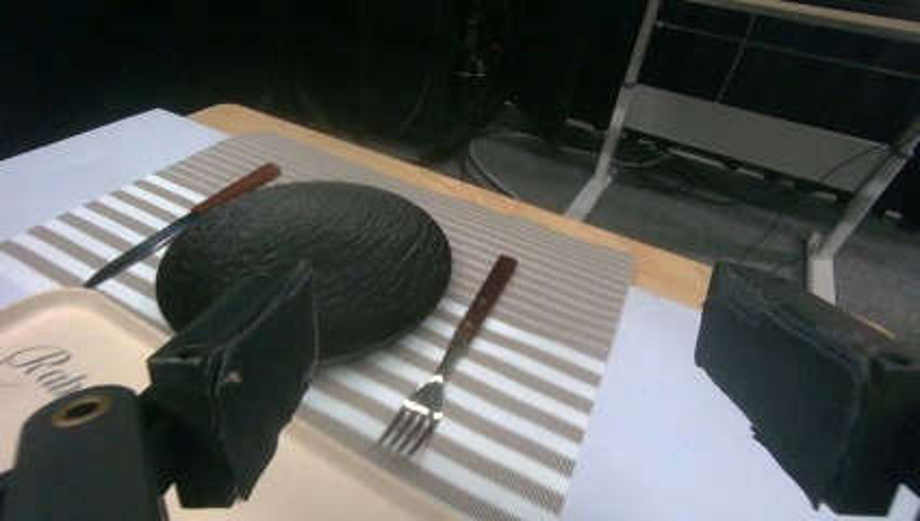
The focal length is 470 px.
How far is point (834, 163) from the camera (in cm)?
137.4
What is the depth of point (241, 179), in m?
0.450
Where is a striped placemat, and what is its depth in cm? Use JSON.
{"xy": [493, 465], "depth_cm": 26.5}
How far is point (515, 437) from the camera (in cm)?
27.9
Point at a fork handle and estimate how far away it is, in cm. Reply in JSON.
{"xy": [506, 265], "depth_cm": 38.8}
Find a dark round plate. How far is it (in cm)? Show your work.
Location: (372, 244)
Opposite edges: (178, 237), (441, 295)
Apparent size = sqrt((441 - 178)^2 + (295 - 237)^2) = 269 px
Physical size ≈ 20.6 cm
Depth = focal length * physical size / apparent size = 470 * 20.6 / 269 = 36.0 cm
